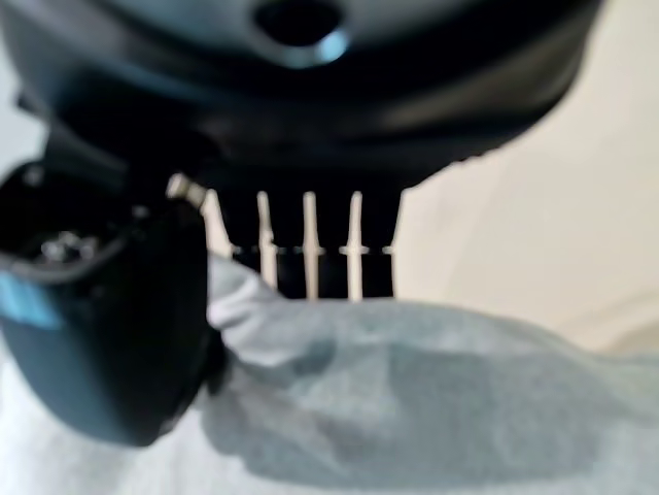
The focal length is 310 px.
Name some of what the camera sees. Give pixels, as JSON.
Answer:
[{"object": "cloth", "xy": [432, 402]}]

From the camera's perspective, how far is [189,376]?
96 mm

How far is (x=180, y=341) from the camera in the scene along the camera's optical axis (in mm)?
87

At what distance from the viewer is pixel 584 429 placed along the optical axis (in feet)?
0.31

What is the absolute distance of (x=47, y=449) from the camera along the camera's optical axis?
0.395 feet

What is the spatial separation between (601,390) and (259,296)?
11.9 cm

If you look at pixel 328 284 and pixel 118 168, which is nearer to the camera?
pixel 118 168

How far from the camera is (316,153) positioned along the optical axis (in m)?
0.07

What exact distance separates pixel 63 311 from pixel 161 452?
0.09 metres

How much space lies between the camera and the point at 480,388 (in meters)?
0.11

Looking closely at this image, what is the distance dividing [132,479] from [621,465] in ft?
0.55

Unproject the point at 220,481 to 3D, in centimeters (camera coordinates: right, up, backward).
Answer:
(-4.0, -8.3, -11.4)

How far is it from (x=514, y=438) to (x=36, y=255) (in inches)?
5.29

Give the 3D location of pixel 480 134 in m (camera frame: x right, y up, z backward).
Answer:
(0.030, 0.025, -0.062)

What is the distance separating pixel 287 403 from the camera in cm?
11.2

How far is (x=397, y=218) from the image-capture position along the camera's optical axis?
0.11 metres

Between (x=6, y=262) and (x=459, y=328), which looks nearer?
(x=6, y=262)

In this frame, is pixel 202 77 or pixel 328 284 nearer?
pixel 202 77
